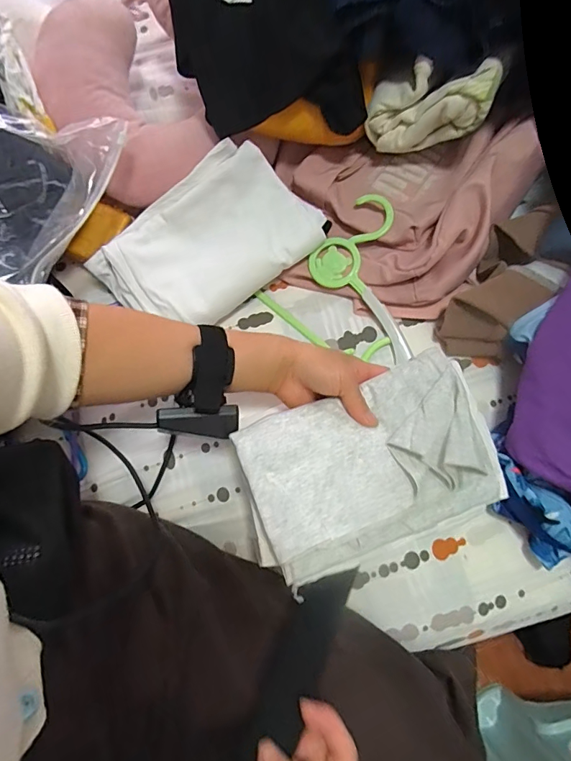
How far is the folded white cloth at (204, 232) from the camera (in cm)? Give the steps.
Opposite edges: (116, 301), (270, 165)
True size ~ 22.4 cm
Size in the image = sqrt((270 - 116)**2 + (301 - 165)**2) = 205 px
Focal length ~ 430 px
Distance from the camera = focal length * true size / size in the image = 430 * 22.4 / 205 = 47.0 cm
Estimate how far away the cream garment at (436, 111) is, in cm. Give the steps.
Opposite edges: (367, 105), (491, 105)
True size ~ 13.5 cm
Size in the image = 491 - 367 = 124 px
Distance from the camera = focal length * true size / size in the image = 430 * 13.5 / 124 = 46.8 cm
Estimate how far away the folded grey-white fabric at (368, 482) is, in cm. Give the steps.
Opposite edges: (254, 519), (485, 422)
True size ~ 21.4 cm
Size in the image = sqrt((485 - 254)**2 + (519 - 422)**2) = 251 px
Distance from the camera = focal length * true size / size in the image = 430 * 21.4 / 251 = 36.7 cm
